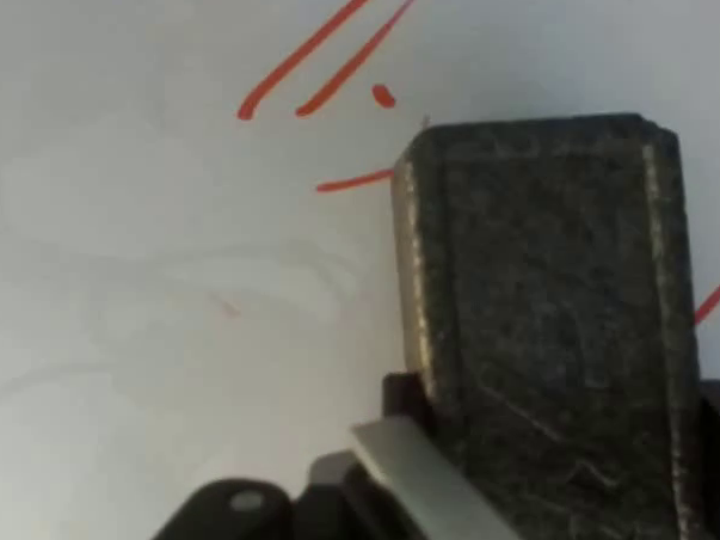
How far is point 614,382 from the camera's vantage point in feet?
0.495

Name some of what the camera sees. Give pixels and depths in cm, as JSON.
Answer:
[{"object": "writing", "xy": [321, 36], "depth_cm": 19.2}, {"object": "eraser", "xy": [555, 312], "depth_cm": 15.3}]

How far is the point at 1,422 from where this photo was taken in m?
0.184

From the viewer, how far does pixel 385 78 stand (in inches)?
7.59

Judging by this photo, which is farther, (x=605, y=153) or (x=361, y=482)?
(x=605, y=153)

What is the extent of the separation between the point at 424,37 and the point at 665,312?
0.082 meters

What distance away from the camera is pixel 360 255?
190 mm

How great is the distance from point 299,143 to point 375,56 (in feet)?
0.084

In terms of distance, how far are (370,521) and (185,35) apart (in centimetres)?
12.0

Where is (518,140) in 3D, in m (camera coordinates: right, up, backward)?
(0.029, 0.023, -0.157)

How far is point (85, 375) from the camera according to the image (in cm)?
18.5

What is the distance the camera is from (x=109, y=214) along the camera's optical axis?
0.187 meters

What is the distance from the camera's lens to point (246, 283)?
0.189m

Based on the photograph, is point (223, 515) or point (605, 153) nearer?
point (223, 515)

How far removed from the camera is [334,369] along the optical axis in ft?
0.620

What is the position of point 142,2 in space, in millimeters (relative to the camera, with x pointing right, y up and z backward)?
(-46, 56, -190)

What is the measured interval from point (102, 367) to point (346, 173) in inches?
2.60

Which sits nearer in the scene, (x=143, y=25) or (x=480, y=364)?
(x=480, y=364)
